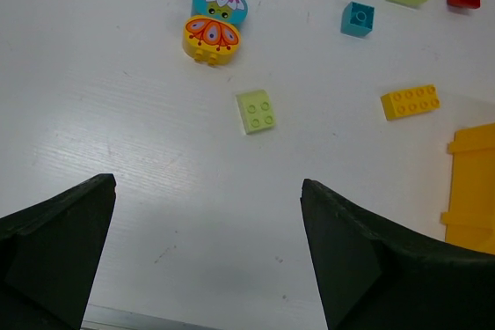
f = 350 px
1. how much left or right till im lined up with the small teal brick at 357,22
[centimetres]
17.3 cm to the right
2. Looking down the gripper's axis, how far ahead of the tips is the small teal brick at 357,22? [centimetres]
30.6 cm
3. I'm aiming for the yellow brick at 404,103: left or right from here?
right
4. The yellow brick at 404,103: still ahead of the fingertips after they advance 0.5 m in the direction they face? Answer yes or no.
no
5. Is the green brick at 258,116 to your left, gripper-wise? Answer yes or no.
no
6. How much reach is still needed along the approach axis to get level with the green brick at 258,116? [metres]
0.187 m
